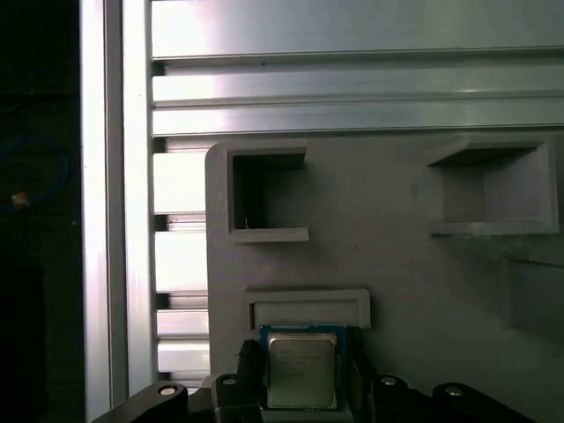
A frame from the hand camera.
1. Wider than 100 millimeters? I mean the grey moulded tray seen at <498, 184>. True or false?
False.
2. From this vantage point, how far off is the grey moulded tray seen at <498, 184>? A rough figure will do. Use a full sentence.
The estimated depth of the grey moulded tray seen at <498, 184> from the camera is 156 millimeters.
